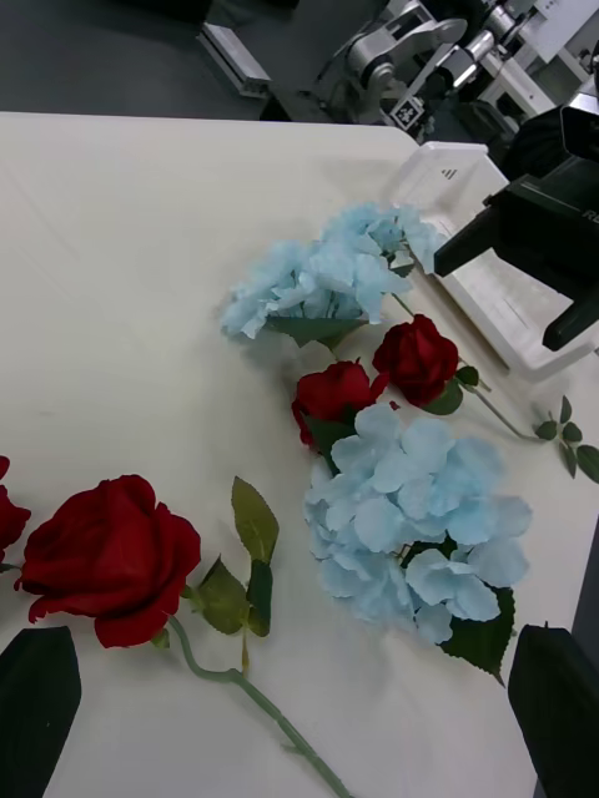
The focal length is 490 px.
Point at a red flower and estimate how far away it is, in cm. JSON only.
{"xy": [115, 555], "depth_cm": 23.5}
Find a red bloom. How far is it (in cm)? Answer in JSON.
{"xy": [331, 394], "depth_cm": 39.6}
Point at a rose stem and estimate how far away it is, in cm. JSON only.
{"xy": [302, 746], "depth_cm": 30.0}
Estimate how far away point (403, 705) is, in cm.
35.3
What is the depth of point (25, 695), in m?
0.08
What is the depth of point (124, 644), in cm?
23.3
